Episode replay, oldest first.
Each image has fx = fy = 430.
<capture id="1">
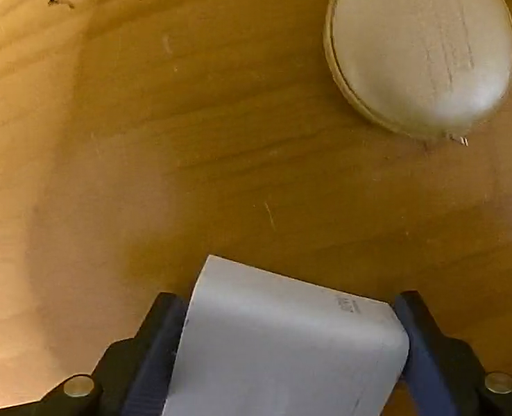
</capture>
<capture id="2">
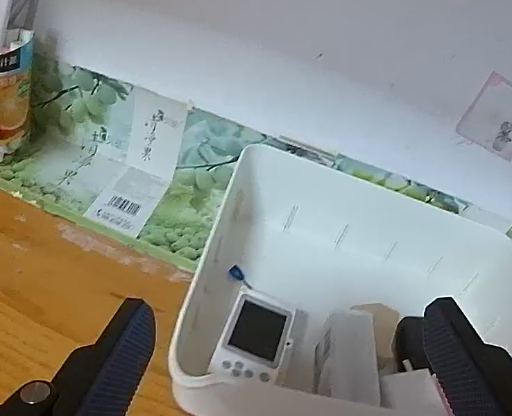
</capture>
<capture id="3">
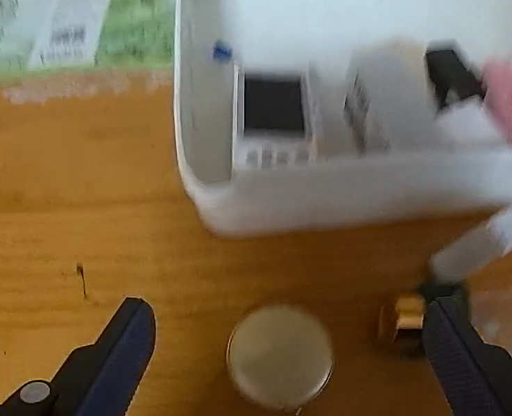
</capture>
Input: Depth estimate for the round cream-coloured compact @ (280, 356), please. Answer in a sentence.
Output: The camera sees the round cream-coloured compact @ (280, 356) at a depth of 0.201 m.
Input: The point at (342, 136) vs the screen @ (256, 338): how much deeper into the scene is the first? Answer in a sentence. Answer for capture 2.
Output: The distance from the camera to the point at (342, 136) minus the distance to the screen @ (256, 338) comes out to 0.081 m.
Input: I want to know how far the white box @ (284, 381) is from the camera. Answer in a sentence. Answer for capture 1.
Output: The z-distance from the camera to the white box @ (284, 381) is 0.099 m.
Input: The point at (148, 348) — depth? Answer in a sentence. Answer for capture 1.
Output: The image puts the point at (148, 348) at a depth of 0.091 m.
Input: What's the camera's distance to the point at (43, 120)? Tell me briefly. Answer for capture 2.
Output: The point at (43, 120) sits 0.450 m from the camera.
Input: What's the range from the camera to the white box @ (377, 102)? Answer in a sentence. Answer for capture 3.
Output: Seen from the camera, the white box @ (377, 102) lies at a depth of 0.230 m.
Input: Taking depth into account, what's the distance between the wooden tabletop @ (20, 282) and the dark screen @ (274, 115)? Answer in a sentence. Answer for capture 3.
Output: As the crow flies, the wooden tabletop @ (20, 282) to the dark screen @ (274, 115) is 0.181 m.
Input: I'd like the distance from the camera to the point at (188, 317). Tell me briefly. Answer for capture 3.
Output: The point at (188, 317) is at a depth of 0.222 m.
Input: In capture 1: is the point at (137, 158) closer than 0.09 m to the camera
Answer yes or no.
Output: No.
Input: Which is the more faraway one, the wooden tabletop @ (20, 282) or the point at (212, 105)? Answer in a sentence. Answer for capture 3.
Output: Comparing the wooden tabletop @ (20, 282) with the point at (212, 105), the object at greater depth is the point at (212, 105).
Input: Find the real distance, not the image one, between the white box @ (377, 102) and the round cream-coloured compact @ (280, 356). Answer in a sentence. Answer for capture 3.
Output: The vector from the white box @ (377, 102) to the round cream-coloured compact @ (280, 356) has a length of 0.147 m.
